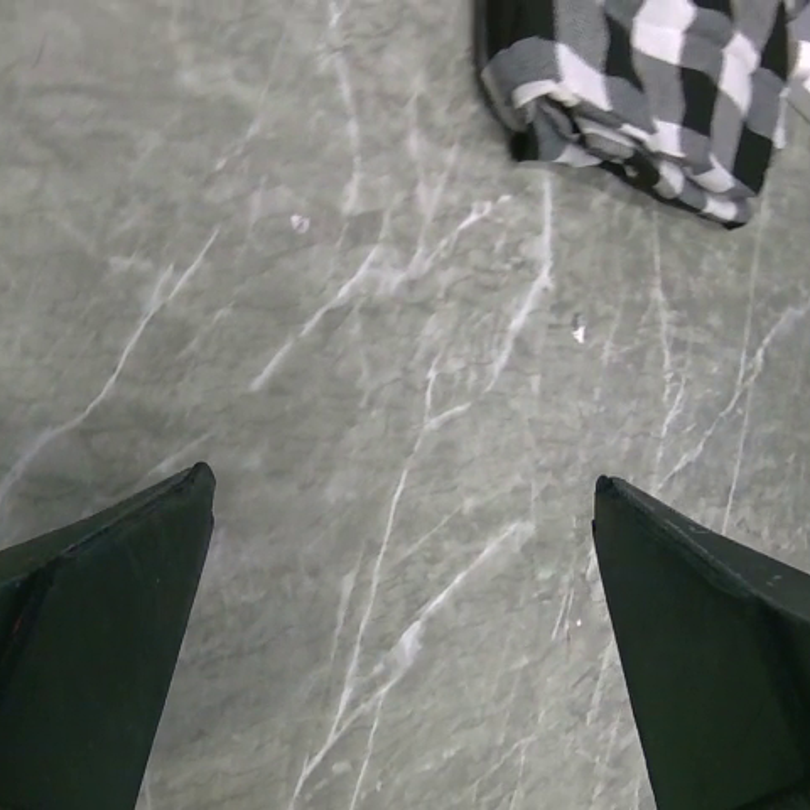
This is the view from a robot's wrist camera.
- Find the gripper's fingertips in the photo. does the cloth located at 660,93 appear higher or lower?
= higher
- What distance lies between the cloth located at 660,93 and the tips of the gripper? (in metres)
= 0.312
